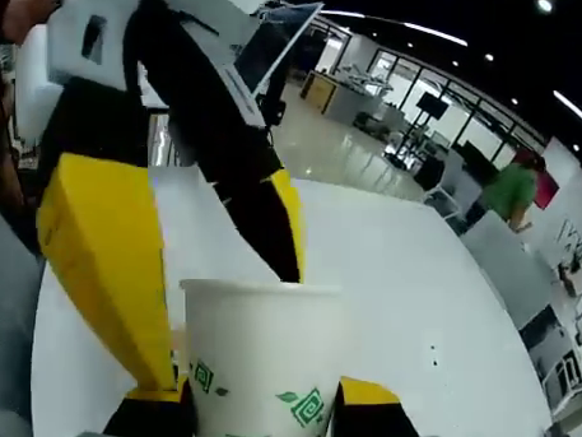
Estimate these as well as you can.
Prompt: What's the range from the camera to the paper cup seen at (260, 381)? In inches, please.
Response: 2.5

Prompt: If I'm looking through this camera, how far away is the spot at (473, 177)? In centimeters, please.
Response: 335.5

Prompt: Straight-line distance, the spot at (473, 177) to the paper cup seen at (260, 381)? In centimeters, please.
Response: 438.1

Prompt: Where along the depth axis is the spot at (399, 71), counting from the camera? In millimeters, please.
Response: 4970

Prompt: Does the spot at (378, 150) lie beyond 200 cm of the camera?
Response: Yes.

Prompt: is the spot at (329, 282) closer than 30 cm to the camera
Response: No.

